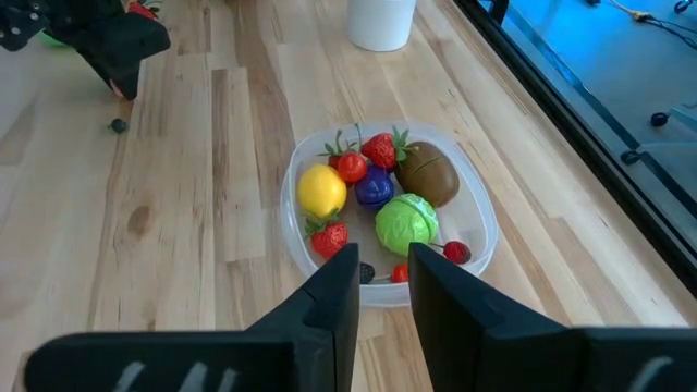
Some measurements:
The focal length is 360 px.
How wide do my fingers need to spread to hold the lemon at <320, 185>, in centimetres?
Somewhere near 4.3 centimetres.
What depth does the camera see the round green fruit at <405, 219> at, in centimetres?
29.0 centimetres.
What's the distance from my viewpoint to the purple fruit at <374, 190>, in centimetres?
Looks like 31.3 centimetres.
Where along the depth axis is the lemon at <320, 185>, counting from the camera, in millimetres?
Approximately 307 millimetres.
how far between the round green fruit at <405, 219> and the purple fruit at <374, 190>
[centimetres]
4.2 centimetres
